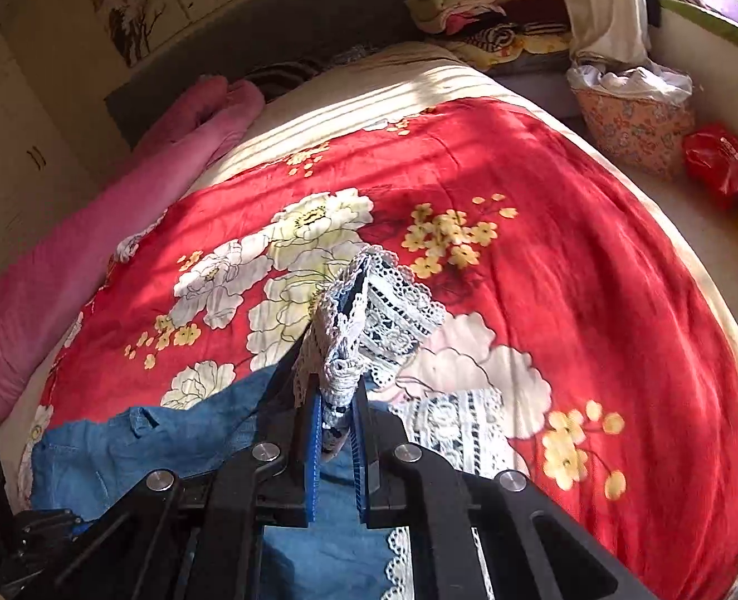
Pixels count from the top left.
Seen from the camera, the spot at (44, 349) lies further off than the spot at (237, 397) by about 11.0 inches.
The estimated distance from the spot at (464, 35) to the spot at (176, 432) is 64.2 inches.
Of the spot at (73, 366) and the spot at (502, 43), the one with the larger depth is the spot at (502, 43).
The image puts the spot at (176, 432) at a depth of 8.8 inches.
Comparing the spot at (464, 35) and the spot at (82, 466), the more distant object is the spot at (464, 35).
